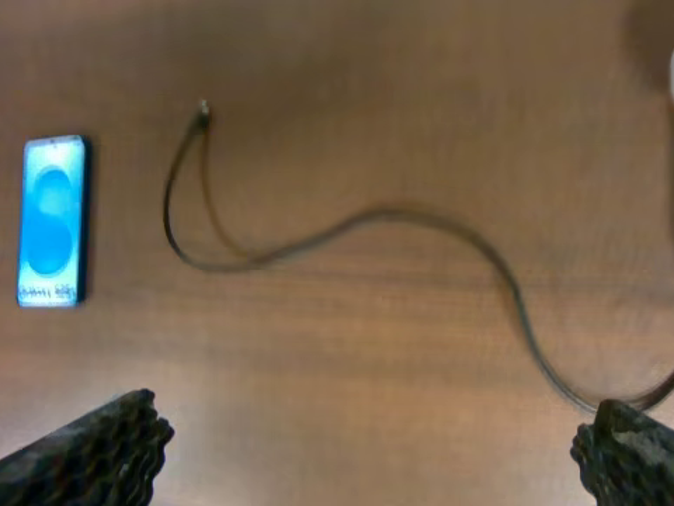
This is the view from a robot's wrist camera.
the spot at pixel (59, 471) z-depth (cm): 7.1
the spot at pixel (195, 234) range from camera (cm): 40.9
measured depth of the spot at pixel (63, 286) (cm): 44.2
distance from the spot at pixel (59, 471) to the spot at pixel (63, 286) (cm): 42.7
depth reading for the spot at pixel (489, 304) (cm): 32.1
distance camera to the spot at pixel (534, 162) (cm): 32.0
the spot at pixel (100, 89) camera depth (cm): 46.2
